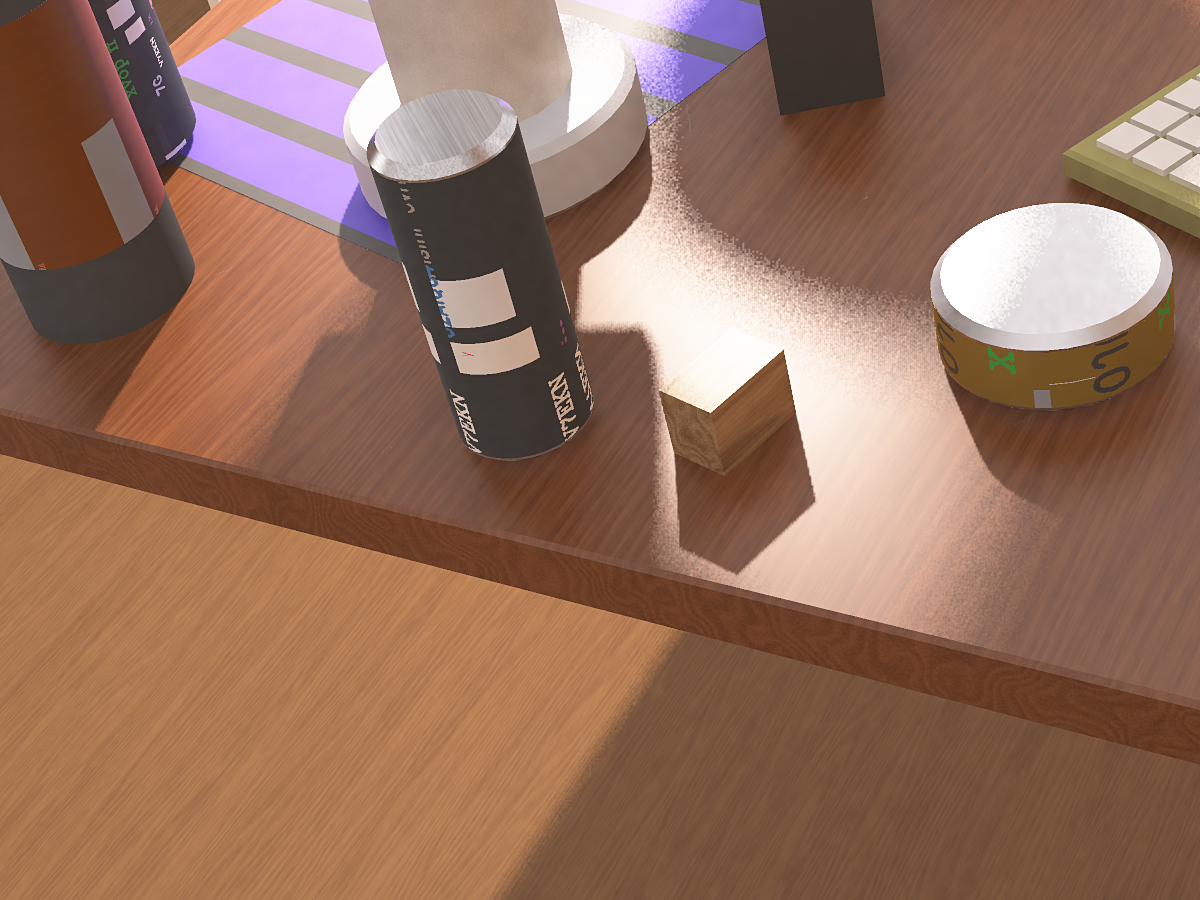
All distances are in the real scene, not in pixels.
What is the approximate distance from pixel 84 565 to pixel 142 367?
107.9cm

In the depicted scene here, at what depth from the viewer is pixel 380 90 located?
0.960m

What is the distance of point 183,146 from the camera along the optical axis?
3.352 feet

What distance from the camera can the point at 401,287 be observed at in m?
0.902

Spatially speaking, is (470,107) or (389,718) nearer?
(470,107)

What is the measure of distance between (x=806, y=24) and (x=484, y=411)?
0.815 ft

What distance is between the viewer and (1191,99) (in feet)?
2.805

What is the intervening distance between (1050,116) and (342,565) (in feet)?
3.521

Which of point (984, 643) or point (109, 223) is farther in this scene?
point (109, 223)

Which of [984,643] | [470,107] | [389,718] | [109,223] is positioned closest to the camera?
[984,643]

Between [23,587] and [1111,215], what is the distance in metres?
1.363

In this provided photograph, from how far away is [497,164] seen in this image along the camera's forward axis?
0.720 metres

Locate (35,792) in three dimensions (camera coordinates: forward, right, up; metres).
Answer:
(1.728, -0.455, -0.276)

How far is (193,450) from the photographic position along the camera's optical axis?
2.779ft

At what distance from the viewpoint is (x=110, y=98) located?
875mm

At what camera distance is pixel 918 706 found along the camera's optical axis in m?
1.601

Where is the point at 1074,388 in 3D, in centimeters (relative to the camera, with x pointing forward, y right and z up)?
(74.6, 16.5, 2.1)
